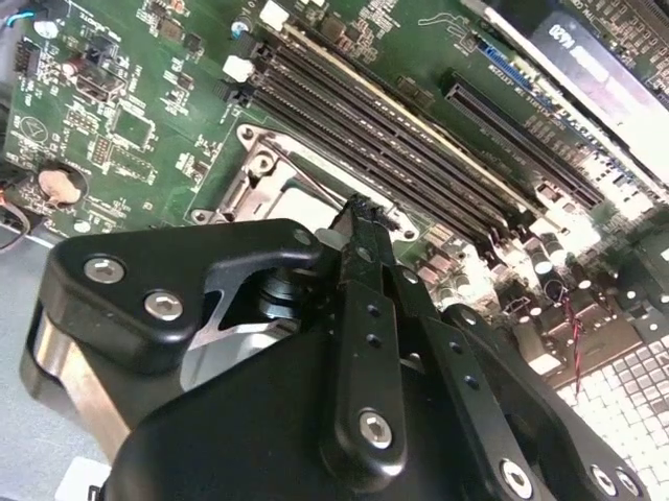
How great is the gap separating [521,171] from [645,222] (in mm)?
71

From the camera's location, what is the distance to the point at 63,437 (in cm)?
17.7

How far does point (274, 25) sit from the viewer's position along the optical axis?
0.466ft

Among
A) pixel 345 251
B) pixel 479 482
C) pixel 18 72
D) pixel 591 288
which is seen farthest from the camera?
pixel 591 288

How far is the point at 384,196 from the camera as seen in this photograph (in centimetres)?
20.1

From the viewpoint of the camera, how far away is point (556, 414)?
0.09 meters

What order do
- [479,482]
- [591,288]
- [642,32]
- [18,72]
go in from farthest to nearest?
1. [591,288]
2. [18,72]
3. [642,32]
4. [479,482]

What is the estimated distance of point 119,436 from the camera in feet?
0.20

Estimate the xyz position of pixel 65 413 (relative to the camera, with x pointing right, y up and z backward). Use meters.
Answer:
(-0.051, -0.031, -0.078)

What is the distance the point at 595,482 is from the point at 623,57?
0.509 feet

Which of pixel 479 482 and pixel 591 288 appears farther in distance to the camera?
pixel 591 288

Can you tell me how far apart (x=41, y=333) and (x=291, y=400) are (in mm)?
45

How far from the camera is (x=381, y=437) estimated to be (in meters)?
0.06

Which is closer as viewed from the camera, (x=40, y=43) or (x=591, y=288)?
(x=40, y=43)

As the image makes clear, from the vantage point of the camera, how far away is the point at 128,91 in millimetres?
179

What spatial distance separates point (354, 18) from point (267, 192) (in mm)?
83

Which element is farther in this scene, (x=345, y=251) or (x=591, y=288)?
(x=591, y=288)

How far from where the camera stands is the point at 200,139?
19.0 centimetres

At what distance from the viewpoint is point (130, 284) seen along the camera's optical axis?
7.1 cm

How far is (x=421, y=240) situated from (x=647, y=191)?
10.6 centimetres

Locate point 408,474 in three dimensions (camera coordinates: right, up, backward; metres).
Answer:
(0.012, -0.035, -0.065)

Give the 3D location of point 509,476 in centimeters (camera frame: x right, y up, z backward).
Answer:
(2.7, -3.5, -6.3)

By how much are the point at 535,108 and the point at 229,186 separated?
0.466 ft
